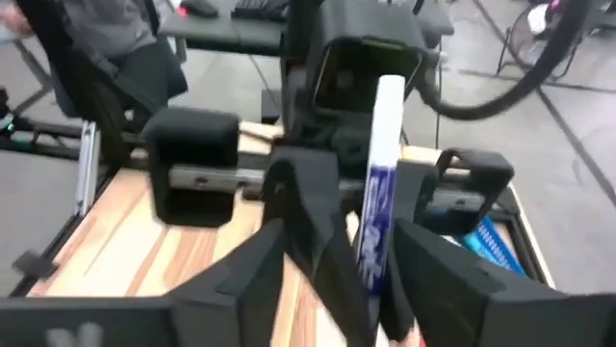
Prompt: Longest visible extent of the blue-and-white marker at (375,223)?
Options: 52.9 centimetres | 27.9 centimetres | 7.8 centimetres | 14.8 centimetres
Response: 7.8 centimetres

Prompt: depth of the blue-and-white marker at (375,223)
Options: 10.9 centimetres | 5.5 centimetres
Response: 10.9 centimetres

